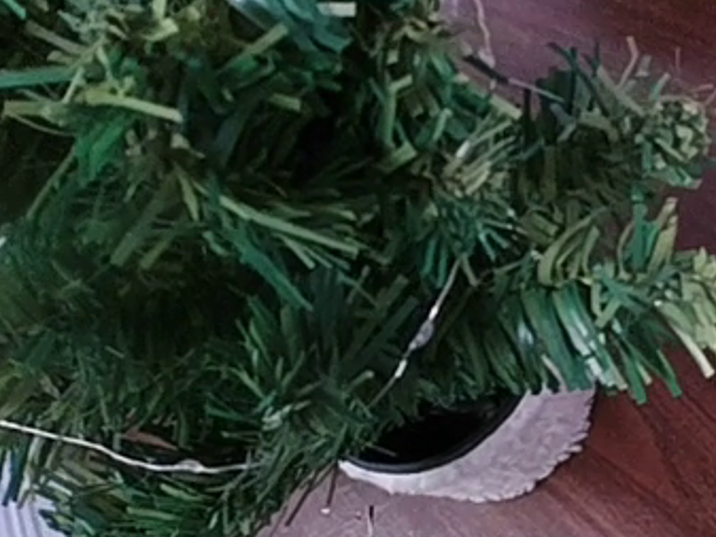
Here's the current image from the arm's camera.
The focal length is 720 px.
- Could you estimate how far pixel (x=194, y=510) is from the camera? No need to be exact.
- 14 cm
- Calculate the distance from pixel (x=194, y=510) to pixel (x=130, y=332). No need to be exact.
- 4 cm
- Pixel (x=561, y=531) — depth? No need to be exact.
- 25 cm
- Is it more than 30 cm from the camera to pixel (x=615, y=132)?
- no
